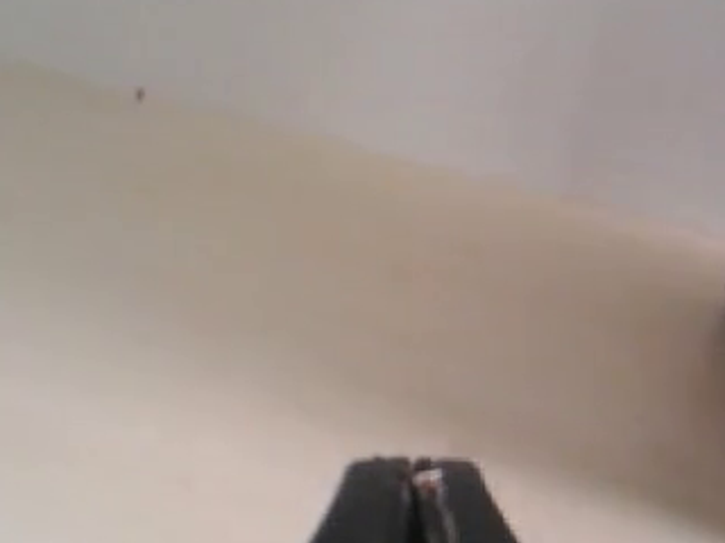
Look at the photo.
- Is the spot at (667, 326) nearer to the camera than the spot at (7, 449), or the other way round?
- the spot at (7, 449)
- Which lies at a shorter distance from the camera: the spot at (5, 247) or the spot at (461, 236)?
- the spot at (5, 247)
- Find the distance between the spot at (84, 236) and the camera. (in centimetres)
- 55.1 centimetres
- Distance between the spot at (84, 236) and the spot at (5, 247) please
(in centimetres)
- 3.8 centimetres
- Straight-line distance, the spot at (277, 354) to the spot at (105, 55), in centimetres?
- 30.9 centimetres
- I want to know how far the spot at (7, 449) is from the spot at (461, 236). (in centimetres)
- 29.5 centimetres
